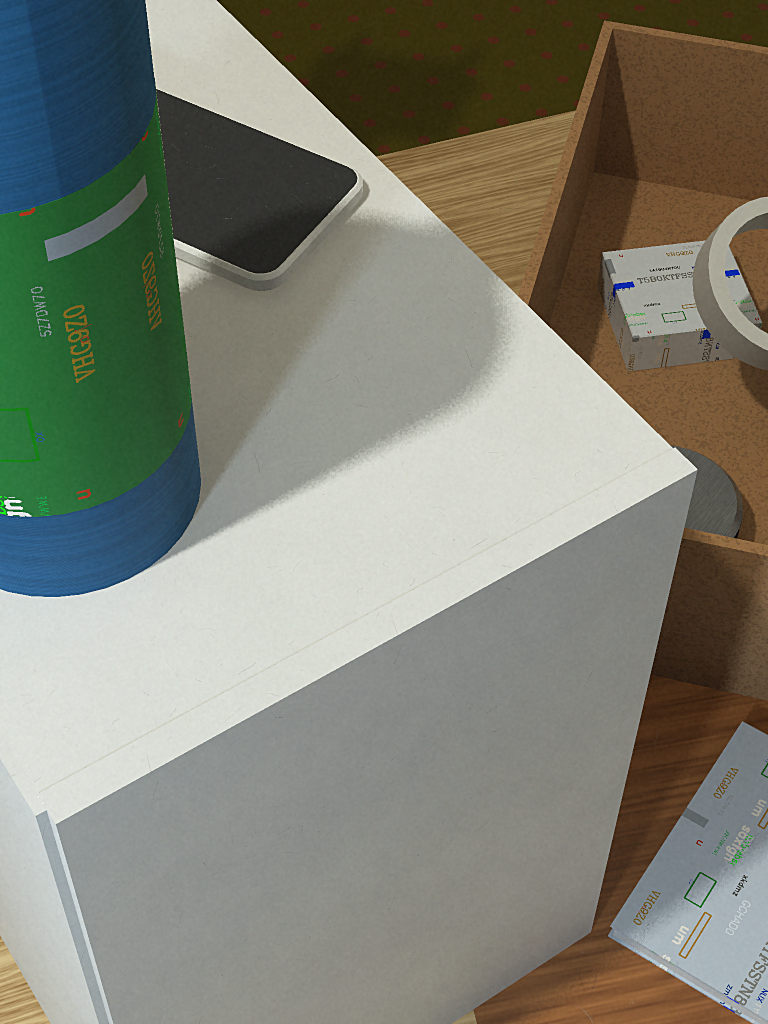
The surface at 581,74 appears at a camera distance of 225.3 cm.
Taking depth into account, the box at 664,305 and the surface at 342,582 are 57.5 cm apart.
The depth of the box at 664,305 is 106.5 cm.
Seen from the camera, the surface at 115,855 lies at a depth of 52.0 cm.
The estimated distance from the surface at 591,901 to the surface at 217,617 is 34.9 cm.
Comparing the surface at 591,901 and the surface at 217,617, the smaller distance from the camera belongs to the surface at 217,617.
Seen from the camera, the surface at 723,769 lies at a depth of 88.7 cm.
